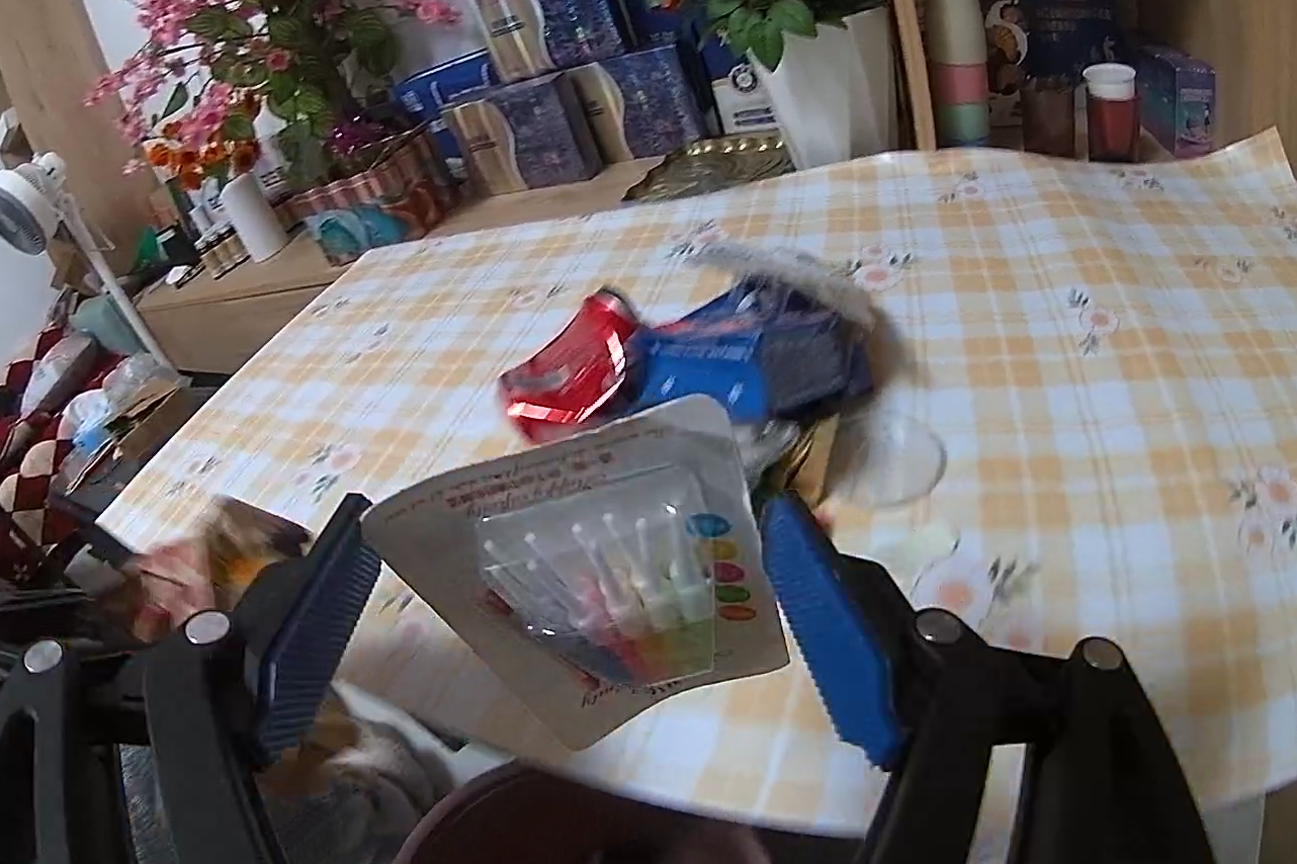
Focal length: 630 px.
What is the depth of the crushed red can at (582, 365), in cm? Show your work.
Real size ≈ 9.6 cm
Endpoints: (515, 427), (639, 314)
Size in the image = √((639 - 515)² + (427 - 314)²) = 168 px
Depth = focal length · real size / size in the image = 630 · 9.6 / 168 = 36.0 cm
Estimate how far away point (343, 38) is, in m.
1.032
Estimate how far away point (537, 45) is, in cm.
84.8
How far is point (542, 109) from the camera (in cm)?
87.5
